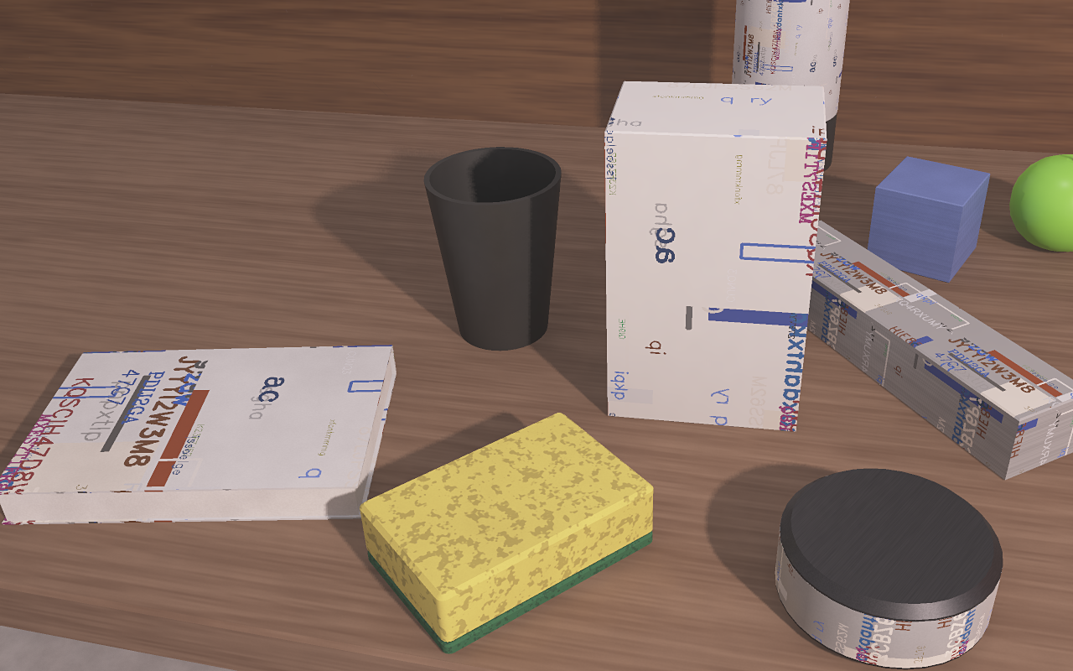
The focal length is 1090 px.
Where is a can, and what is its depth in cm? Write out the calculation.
Location: (887, 568)
Endpoints: (778, 541), (995, 595)
Span in the image = sqrt((995 - 778)^2 + (595 - 541)^2) = 224 px
True span ≈ 8.1 cm
Distance = focal length * true span / span in the image = 1090 * 8.1 / 224 = 39.4 cm
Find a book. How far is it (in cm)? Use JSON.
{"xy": [205, 437], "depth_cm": 53.0}
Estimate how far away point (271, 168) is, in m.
0.84
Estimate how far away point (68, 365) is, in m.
0.62
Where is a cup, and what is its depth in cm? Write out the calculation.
Location: (497, 241)
Endpoints: (492, 147), (492, 350)
Span in the image = 350 - 147 = 203 px
True span ≈ 11.4 cm
Distance = focal length * true span / span in the image = 1090 * 11.4 / 203 = 61.2 cm
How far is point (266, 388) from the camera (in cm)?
56.2
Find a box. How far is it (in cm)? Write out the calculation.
Location: (711, 249)
Endpoints: (707, 424), (716, 84)
Span in the image = sqrt((716 - 707)^2 + (424 - 84)^2) = 340 px
True span ≈ 16.6 cm
Distance = focal length * true span / span in the image = 1090 * 16.6 / 340 = 53.2 cm
